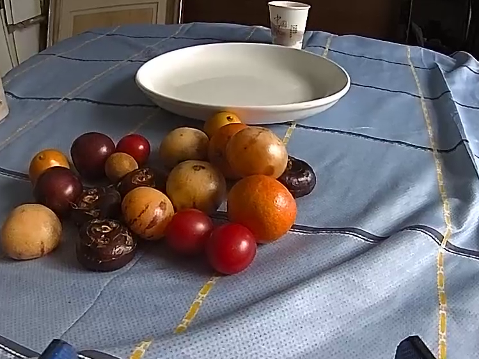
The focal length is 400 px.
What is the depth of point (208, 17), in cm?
139.3
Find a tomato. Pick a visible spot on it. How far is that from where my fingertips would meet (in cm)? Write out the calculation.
Where the fingertips would meet: pixel (242, 340), depth ≈ 12.9 cm
Tomato: pixel (230, 249), depth ≈ 23.9 cm
Ahead = object depth - fingertip depth = 23.9 - 12.9 = 11.0 cm
Right of the fingertips ≈ -0.6 cm
Down from the fingertips ≈ -2.6 cm
Total distance = √(ahead² + right² + down²) = √(11.0² + (-0.6)² + (-2.6)²) = 11.3 cm
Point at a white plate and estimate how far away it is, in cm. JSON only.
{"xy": [266, 82], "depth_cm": 49.9}
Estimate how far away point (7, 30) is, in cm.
132.2
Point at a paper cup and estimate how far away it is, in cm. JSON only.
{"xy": [287, 16], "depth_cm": 59.2}
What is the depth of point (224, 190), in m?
0.290
